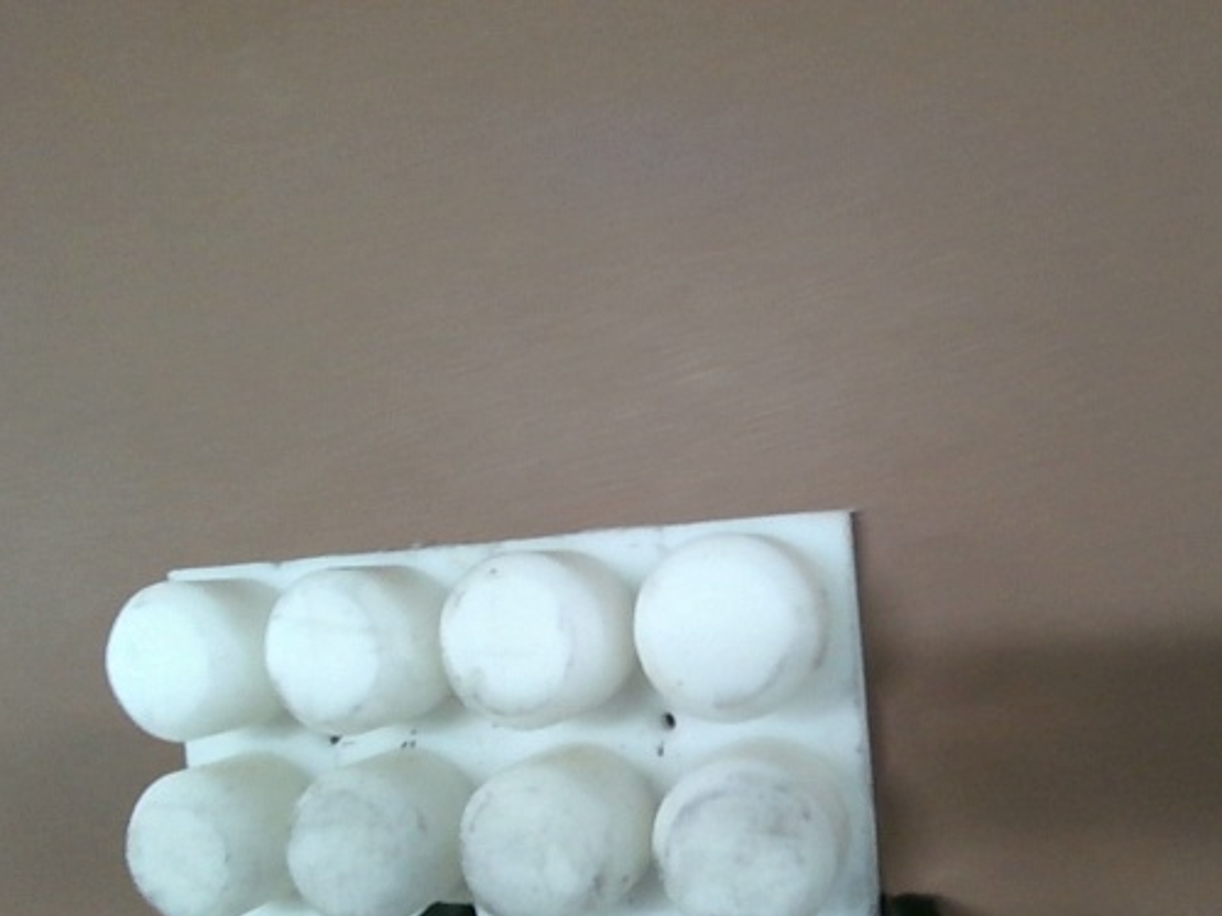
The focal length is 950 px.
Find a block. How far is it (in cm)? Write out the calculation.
Position in the image: (596, 735)
Opposite edges: (145, 895), (873, 838)
Span in the image = √((873 − 145)² + (895 − 838)²) = 730 px
Actual span ≈ 12.0 cm
Distance = focal length × actual span / span in the image = 950 × 12.0 / 730 = 15.6 cm
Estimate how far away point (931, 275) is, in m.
0.148
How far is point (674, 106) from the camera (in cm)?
15.7
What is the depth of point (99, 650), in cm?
18.9
